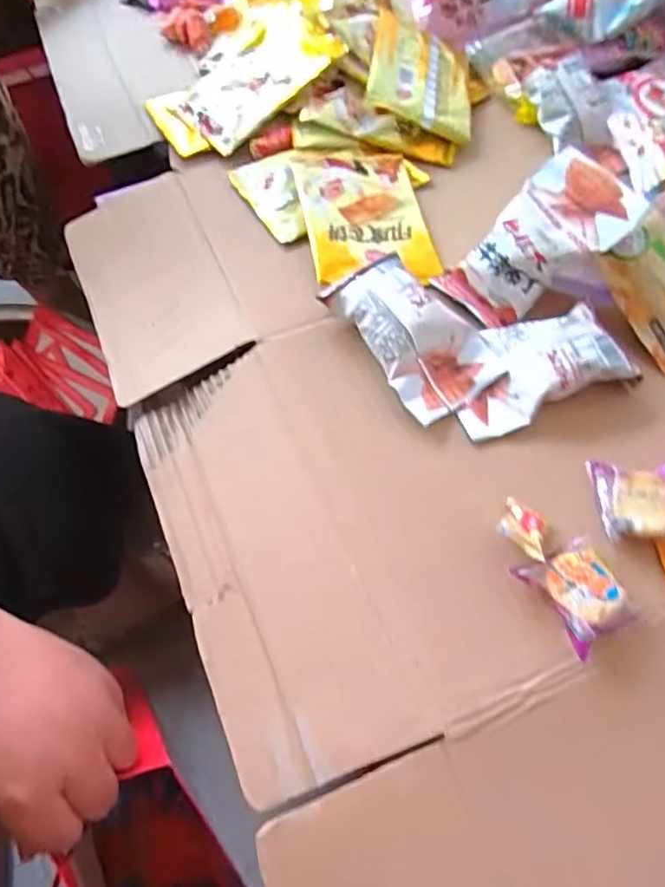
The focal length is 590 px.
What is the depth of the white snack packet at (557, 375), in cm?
40.6
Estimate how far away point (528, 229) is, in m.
0.41
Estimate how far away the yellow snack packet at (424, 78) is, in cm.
56.2
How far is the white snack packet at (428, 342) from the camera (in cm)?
41.8
